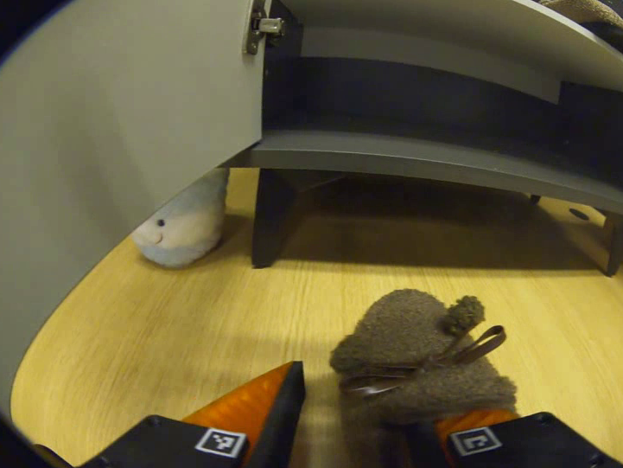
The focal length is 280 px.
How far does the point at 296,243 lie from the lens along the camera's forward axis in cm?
31.8

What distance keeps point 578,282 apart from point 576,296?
3.6cm

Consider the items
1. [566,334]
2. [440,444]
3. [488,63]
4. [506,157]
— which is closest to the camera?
[440,444]

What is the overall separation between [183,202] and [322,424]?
236 millimetres

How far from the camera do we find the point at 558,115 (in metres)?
0.321

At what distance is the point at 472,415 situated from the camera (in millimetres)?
70

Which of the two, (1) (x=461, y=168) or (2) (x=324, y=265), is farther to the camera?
(2) (x=324, y=265)

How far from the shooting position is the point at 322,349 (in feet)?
0.641

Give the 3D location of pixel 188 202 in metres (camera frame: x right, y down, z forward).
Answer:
(-0.118, -0.034, 0.244)

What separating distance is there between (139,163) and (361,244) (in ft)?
0.856

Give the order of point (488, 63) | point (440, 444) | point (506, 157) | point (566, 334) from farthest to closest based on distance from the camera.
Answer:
point (488, 63), point (506, 157), point (566, 334), point (440, 444)

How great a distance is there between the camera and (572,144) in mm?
307

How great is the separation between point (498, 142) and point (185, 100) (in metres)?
0.376

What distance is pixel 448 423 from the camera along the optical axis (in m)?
0.071

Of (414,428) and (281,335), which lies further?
(281,335)

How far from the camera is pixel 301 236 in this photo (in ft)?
1.078

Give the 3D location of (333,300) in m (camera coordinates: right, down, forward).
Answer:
(0.019, 0.068, 0.241)

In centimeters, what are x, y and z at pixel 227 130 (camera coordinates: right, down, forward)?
(-5.3, -7.1, 15.3)

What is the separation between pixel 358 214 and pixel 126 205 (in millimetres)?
318

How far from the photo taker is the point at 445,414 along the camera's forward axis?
79 mm

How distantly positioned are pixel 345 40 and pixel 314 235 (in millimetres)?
360

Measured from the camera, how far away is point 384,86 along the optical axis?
0.376m
